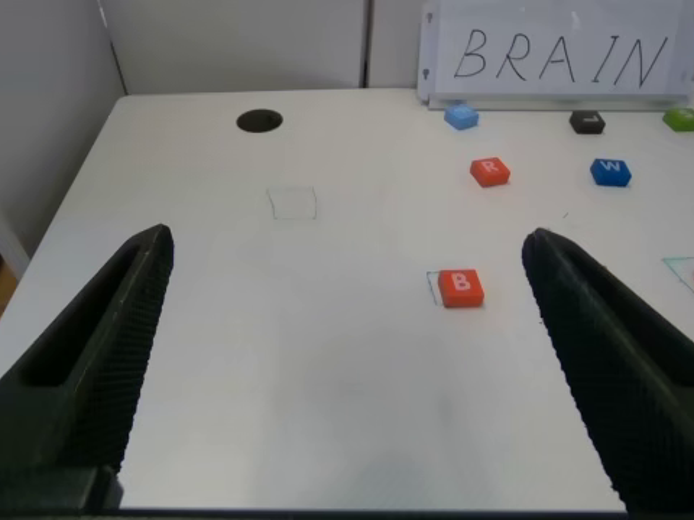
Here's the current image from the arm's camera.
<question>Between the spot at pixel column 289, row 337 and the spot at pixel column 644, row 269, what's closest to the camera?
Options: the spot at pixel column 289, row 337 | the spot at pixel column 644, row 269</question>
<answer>the spot at pixel column 289, row 337</answer>
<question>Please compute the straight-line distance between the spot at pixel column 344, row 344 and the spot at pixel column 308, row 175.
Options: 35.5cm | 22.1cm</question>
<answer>22.1cm</answer>
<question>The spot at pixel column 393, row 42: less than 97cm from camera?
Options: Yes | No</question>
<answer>Yes</answer>
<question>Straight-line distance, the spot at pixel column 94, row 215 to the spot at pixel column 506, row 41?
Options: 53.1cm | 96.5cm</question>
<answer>53.1cm</answer>
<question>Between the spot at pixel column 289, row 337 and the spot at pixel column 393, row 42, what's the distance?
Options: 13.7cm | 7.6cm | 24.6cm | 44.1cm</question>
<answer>44.1cm</answer>
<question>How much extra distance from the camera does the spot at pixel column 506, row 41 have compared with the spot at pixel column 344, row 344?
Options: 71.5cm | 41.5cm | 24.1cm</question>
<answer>24.1cm</answer>
